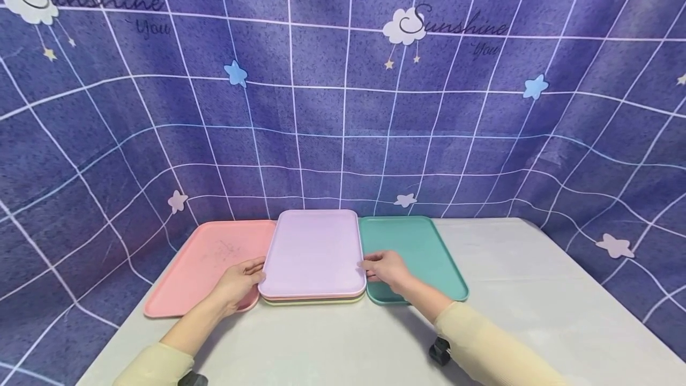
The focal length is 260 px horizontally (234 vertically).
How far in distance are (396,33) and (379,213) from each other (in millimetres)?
489

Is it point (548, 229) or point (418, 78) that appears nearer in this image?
point (418, 78)

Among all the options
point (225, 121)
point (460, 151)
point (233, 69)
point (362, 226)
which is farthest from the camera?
point (362, 226)

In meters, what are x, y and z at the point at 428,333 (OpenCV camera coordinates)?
(0.144, 0.283, 0.465)

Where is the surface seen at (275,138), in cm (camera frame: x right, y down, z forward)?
(-17.0, -13.8, 58.6)

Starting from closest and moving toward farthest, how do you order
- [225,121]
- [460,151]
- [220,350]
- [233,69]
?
1. [220,350]
2. [233,69]
3. [225,121]
4. [460,151]

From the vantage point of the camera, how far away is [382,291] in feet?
1.783

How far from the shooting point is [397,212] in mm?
757

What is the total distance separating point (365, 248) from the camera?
2.127 ft

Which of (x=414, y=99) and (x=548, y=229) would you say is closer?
(x=414, y=99)

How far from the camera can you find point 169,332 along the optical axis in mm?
364

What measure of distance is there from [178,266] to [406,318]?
53.7cm

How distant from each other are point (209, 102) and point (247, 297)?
0.460 meters

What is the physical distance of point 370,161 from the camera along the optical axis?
24.30 inches

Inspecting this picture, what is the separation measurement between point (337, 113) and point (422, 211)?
408 mm

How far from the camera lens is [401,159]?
0.625 m

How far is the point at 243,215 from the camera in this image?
0.760 metres

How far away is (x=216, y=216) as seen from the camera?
0.759 metres

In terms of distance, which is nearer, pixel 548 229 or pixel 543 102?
pixel 543 102

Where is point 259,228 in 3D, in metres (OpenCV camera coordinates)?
(-0.261, 0.113, 0.743)

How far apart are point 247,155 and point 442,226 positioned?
0.569 m

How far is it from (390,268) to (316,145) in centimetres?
33.6

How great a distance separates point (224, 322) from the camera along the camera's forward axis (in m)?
0.491
